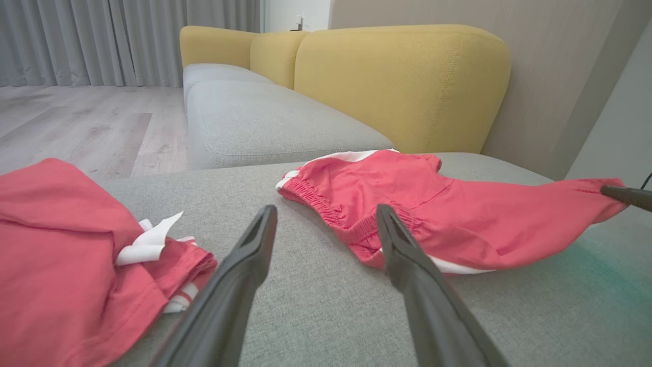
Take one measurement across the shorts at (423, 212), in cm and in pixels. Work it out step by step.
Actual size: about 30.6 cm
Endpoints: (283, 196), (582, 232)
Size in pixels = sqrt((582 - 283)^2 + (232 - 196)^2) = 301 px
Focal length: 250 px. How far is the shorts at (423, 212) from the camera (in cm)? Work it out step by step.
Depth = focal length * actual size / size in pixels = 250 * 30.6 / 301 = 25.4 cm
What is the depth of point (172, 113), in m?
1.917
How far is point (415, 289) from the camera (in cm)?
7.1
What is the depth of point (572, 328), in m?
0.200
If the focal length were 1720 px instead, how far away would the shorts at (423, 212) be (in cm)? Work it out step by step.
Depth = focal length * actual size / size in pixels = 1720 * 30.6 / 301 = 174.9 cm
